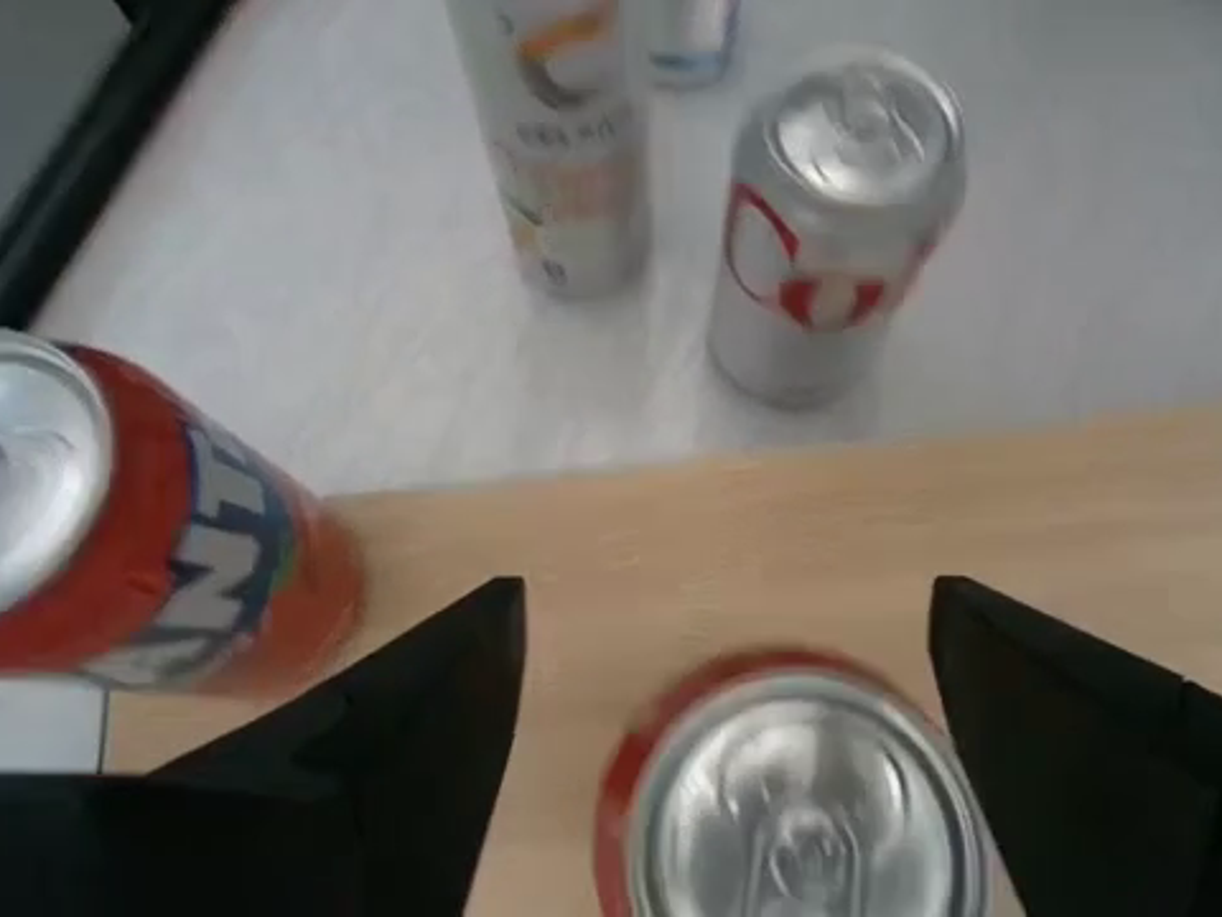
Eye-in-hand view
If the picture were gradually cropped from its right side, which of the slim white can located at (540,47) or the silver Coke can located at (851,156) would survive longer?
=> the slim white can
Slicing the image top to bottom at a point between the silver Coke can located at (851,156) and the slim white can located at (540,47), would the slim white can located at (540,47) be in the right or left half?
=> left
